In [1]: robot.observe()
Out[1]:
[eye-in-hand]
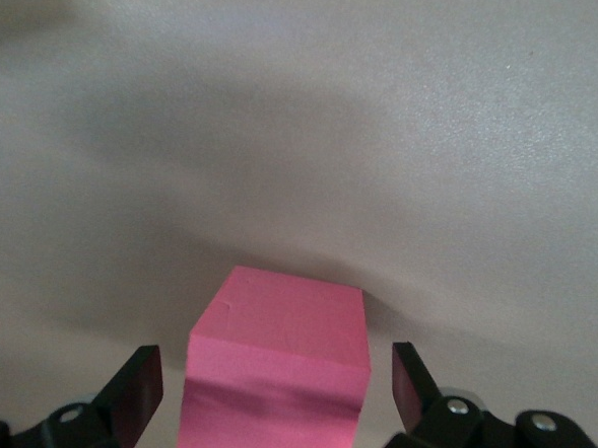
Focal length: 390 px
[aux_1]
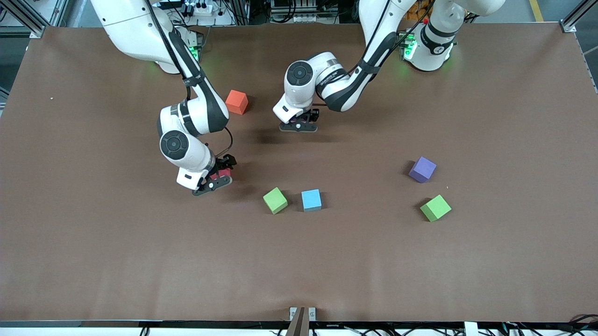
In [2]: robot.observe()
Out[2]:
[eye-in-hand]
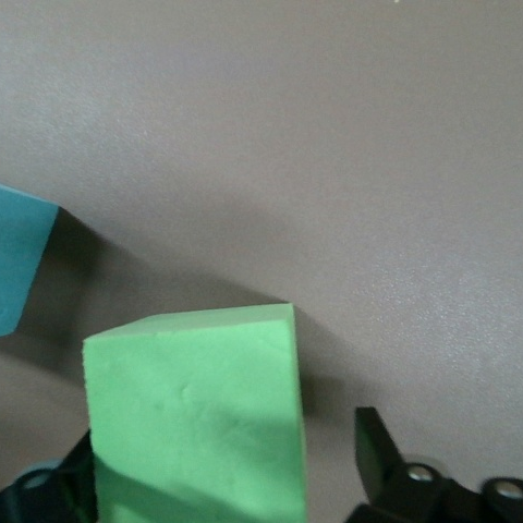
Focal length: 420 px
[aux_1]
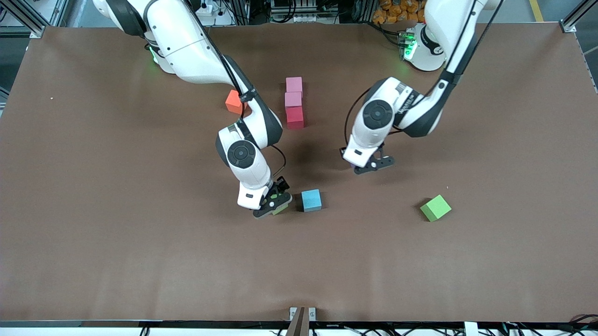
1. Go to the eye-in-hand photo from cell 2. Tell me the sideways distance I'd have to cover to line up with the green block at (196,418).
Left by 9 mm.
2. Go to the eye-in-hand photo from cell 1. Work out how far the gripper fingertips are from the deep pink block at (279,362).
45 mm.
